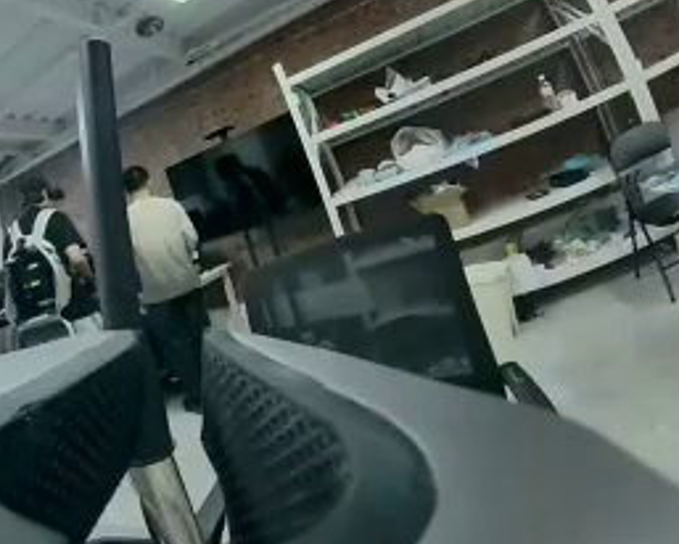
[request] Checking: how far is the spot at pixel [307, 312] from my camera right now?
[reply] The spot at pixel [307, 312] sits about 0.98m away.
[request] Ranking the spot at pixel [14, 80] and the spot at pixel [326, 341] by distance from the camera, which comes out farther?
[reply] It would be the spot at pixel [14, 80].
[request] What depth does the camera see the spot at pixel [254, 146] at?
[reply] Around 2.97m.
[request] Guess how far the spot at pixel [397, 302] is from the lens.
[reply] It's about 0.95m away.
